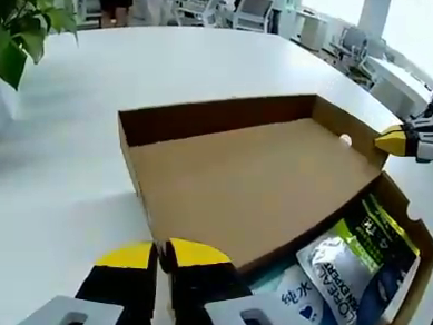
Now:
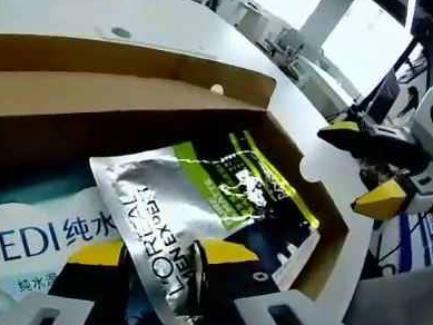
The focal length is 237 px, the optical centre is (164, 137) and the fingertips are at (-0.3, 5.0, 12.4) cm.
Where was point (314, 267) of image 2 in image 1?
[415, 285]
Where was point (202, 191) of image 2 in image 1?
[355, 253]
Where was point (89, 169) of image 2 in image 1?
[295, 257]
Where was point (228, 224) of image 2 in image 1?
[372, 271]
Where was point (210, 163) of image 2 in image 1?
[356, 229]
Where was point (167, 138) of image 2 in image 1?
[332, 221]
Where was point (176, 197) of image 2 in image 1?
[343, 262]
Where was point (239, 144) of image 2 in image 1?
[369, 206]
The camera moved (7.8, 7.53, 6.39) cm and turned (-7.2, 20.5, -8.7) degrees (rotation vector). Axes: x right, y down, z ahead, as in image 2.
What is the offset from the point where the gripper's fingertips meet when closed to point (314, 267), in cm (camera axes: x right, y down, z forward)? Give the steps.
In image 1: (415, 285)
Lens distortion: too large to triangulate
Depth by eye ~ 14.1 cm
Right of the camera ~ 12.2 cm
Down from the camera ~ 10.6 cm
Offset = (right, down, depth) - fingertips = (12.2, 10.6, 14.1) - (-0.3, 5.0, 12.4) = (12.5, 5.6, 1.7) cm
Between the fingers? no
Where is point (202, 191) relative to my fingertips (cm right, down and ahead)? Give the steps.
In image 1: (355, 253)
Lens distortion: too large to triangulate
Depth by eye ~ 15.4 cm
Right of the camera = (x - centre x) * depth / focal length = (202 - 164) * 15.4 / 237 = 2.5 cm
Down from the camera = (y - centre y) * depth / focal length = (191 - 137) * 15.4 / 237 = 3.5 cm
Offset = (right, down, depth) - fingertips = (2.5, 3.5, 15.4) - (-0.3, 5.0, 12.4) = (2.8, -1.5, 3.0) cm
Between the fingers? no
